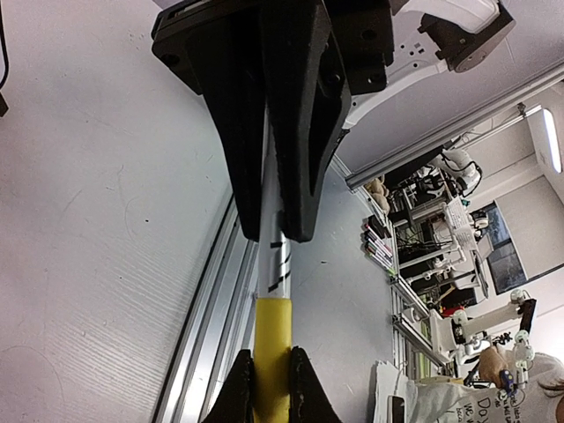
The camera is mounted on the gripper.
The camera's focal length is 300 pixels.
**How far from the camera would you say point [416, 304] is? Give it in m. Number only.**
0.800

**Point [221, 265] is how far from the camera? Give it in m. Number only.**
0.369

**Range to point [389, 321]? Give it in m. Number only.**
0.675

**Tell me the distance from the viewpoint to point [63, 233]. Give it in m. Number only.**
0.238

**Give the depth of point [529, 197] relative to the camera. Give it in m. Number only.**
3.462

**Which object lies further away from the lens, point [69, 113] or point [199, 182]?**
point [199, 182]

